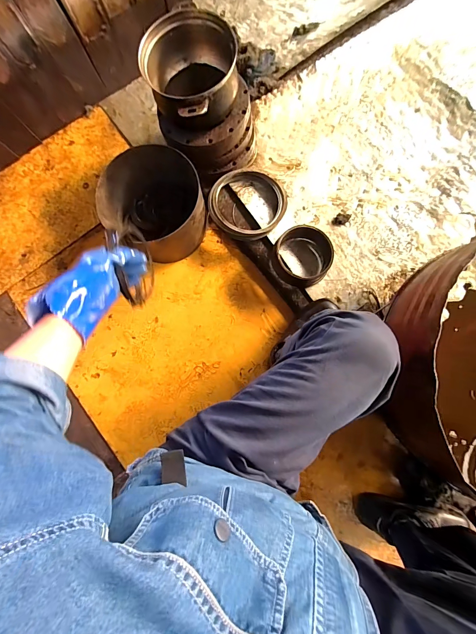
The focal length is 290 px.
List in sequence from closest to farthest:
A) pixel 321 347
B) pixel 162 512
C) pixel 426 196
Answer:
pixel 162 512
pixel 321 347
pixel 426 196

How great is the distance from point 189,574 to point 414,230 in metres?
0.944

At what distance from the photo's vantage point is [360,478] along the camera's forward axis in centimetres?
79.2

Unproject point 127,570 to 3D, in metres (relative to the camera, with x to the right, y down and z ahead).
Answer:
(-0.064, 0.147, 0.170)

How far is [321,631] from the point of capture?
0.705 feet

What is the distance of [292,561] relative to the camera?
0.868 ft

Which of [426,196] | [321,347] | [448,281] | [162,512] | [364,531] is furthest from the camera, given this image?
[426,196]

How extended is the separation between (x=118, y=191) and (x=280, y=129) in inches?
21.61

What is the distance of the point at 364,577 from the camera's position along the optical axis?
44.9 centimetres

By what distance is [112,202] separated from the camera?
84.8 cm

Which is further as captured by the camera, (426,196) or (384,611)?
(426,196)

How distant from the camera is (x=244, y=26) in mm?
1063

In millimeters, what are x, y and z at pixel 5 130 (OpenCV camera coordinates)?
(-724, -580, 915)

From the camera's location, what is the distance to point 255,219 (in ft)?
2.851

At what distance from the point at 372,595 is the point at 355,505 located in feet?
1.292

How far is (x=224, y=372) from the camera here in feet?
2.782

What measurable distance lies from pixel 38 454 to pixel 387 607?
1.646 feet

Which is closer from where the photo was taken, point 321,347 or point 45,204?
point 321,347

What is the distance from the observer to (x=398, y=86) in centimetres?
96.3

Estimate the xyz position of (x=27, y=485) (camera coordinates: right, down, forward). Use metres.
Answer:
(-0.162, 0.129, 0.226)

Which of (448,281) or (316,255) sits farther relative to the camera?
(316,255)

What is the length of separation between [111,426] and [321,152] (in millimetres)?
1051

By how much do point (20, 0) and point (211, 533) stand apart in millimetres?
1250
